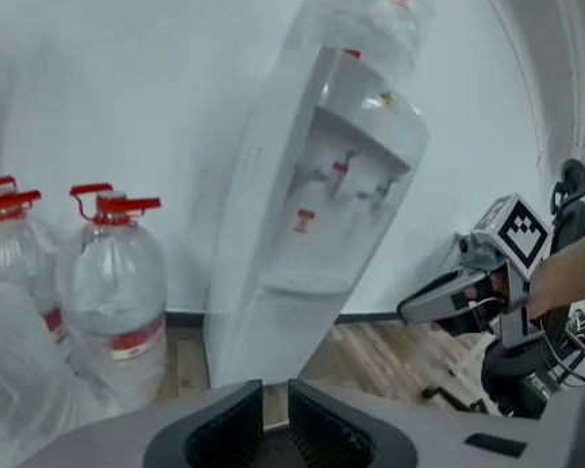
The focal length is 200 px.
Q: Need the camera-distance difference: the spot at 434,344 minus the spot at 216,206.
A: 0.719 m.
Q: The spot at 107,267 vs the spot at 103,139, which is nearer the lens?
A: The spot at 107,267.
Q: Hey, which is nearer the camera, the spot at 222,363 or the spot at 408,144?
A: The spot at 408,144.
Q: What's the distance from my viewpoint to the spot at 258,139?
A: 0.384 m.
